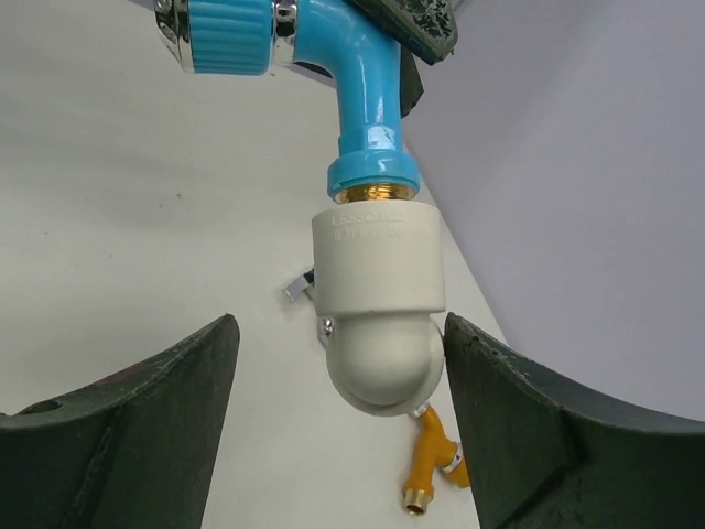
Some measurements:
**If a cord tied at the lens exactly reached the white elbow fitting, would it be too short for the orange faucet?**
yes

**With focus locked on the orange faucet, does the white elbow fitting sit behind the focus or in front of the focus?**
in front of the focus

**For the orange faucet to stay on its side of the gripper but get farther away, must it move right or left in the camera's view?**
right

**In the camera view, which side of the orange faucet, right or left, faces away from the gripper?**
right

